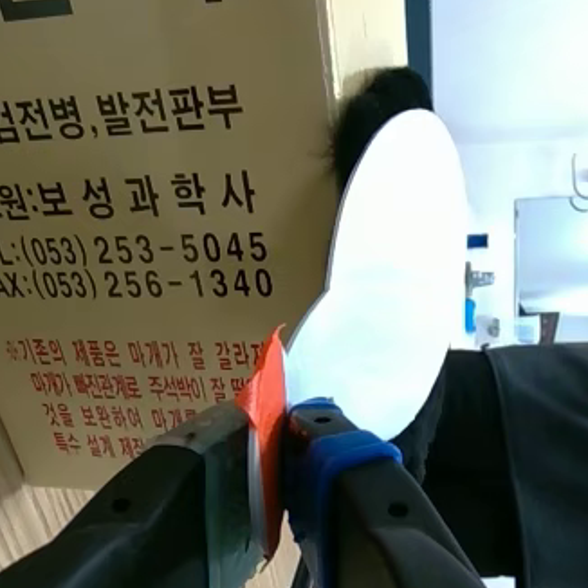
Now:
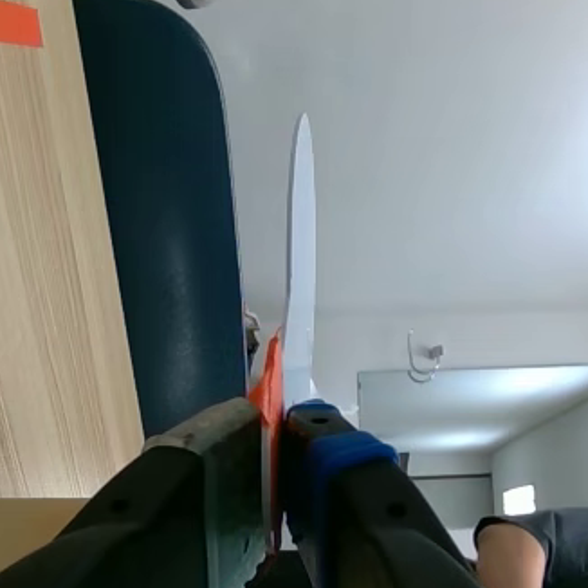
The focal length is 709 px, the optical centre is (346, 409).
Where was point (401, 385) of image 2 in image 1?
[561, 215]
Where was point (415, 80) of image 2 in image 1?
out of view
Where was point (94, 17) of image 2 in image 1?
out of view
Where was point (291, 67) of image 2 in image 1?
out of view
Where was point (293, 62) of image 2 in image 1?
out of view
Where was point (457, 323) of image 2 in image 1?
out of view
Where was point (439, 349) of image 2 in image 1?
out of view
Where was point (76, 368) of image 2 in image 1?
out of view
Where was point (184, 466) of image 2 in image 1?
on the gripper
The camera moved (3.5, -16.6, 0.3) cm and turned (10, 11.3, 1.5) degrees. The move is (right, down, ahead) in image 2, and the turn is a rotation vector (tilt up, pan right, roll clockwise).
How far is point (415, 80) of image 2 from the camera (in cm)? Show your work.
In image 1: out of view, so can't triangulate
Estimated depth ≈ 137.7 cm
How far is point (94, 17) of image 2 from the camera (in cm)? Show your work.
In image 1: out of view, so can't triangulate
Estimated depth ≈ 47.1 cm
